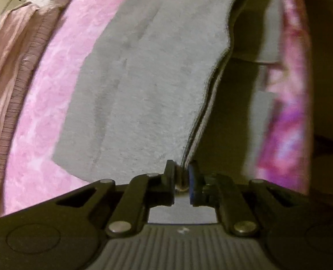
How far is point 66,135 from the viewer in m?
0.32

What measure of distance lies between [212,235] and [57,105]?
0.48 meters

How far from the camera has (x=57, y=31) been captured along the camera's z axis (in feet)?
2.17

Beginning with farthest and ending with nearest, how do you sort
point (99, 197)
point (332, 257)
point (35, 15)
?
point (35, 15) → point (99, 197) → point (332, 257)

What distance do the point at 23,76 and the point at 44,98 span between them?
266 mm

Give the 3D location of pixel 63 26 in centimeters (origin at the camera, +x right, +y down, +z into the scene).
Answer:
(-38.5, -38.0, 63.5)

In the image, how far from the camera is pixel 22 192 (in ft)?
1.50

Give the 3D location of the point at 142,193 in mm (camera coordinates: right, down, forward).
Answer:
(-10, 25, 88)

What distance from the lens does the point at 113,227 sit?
65mm

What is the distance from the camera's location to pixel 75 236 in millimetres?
59

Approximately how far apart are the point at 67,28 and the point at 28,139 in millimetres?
387

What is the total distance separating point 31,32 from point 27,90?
0.23 metres

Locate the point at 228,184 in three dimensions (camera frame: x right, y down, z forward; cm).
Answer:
(2.8, 2.3, 9.3)

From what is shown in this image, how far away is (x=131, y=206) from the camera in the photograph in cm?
7.7

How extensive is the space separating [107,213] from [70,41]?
61.3 centimetres

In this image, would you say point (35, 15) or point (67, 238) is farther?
point (35, 15)

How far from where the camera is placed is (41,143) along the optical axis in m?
0.46

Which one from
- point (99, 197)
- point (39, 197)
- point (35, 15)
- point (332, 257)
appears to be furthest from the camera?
point (35, 15)

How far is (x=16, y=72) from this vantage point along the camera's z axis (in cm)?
62.1

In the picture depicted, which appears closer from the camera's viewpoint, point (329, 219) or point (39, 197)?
point (329, 219)

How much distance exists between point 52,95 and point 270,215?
0.55m

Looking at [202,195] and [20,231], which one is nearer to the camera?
[20,231]

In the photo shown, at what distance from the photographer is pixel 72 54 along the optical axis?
0.49m
